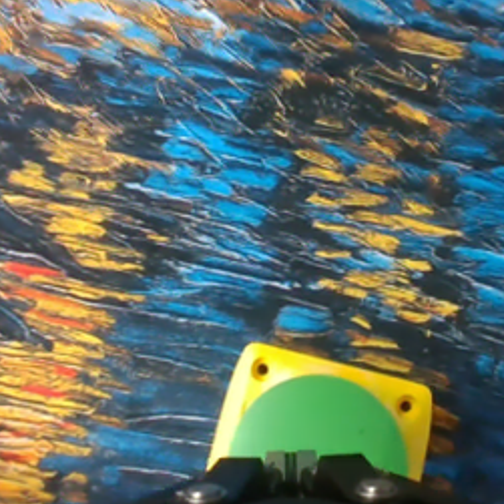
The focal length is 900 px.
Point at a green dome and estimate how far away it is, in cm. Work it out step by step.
Position in the image: (326, 420)
Edges: (247, 412), (399, 429)
Size in pixels = sqrt((399 - 247)^2 + (429 - 412)^2) = 153 px
True size: about 5.1 cm
Distance from the camera = focal length * true size / size in pixels = 900 * 5.1 / 153 = 30.0 cm
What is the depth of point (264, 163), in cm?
40.1
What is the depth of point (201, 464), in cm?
37.8
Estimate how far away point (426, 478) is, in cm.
37.8
